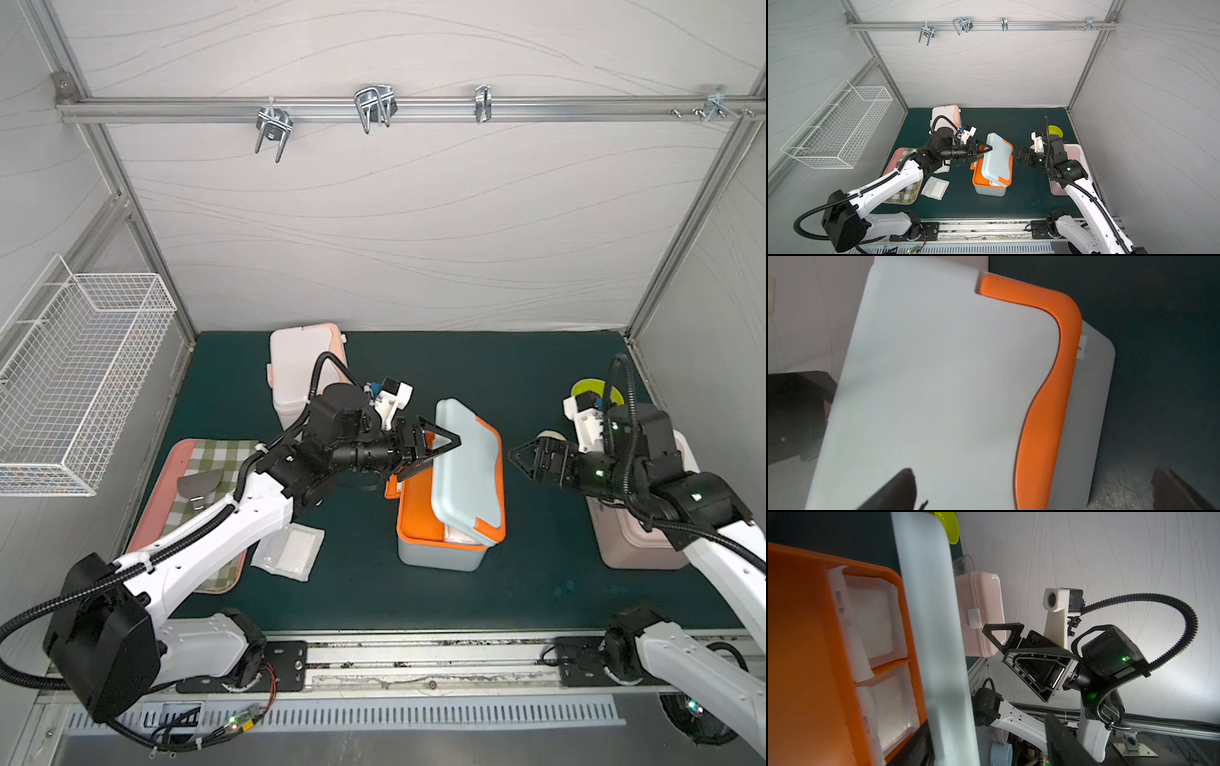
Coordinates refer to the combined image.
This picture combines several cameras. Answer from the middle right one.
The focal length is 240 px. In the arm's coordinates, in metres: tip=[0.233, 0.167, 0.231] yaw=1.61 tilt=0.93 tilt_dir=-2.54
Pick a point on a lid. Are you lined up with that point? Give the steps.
Lid: pixel (940, 378)
Going straight down, the gripper lands at: (1146, 445)
Offset right in the picture: about -0.090 m
Offset up in the picture: about 0.050 m
Picture right, in the arm's axes = (cos(yaw), sin(yaw)) = (cos(1.61), sin(1.61)) = (-0.039, 0.999)
Picture up, in the arm's axes = (-sin(yaw), cos(yaw)) = (-0.999, -0.039)
Move = offset right * picture right + offset up * picture up = -0.090 * (-0.039, 0.999) + 0.050 * (-0.999, -0.039) = (-0.046, -0.092) m
Target = tip + move = (0.233, 0.167) + (-0.046, -0.092) = (0.187, 0.075) m
Distance to move = sqrt((-0.046)^2 + (-0.092)^2) = 0.103 m
Lined up (within 0.02 m)? 0.103 >= 0.02, so no
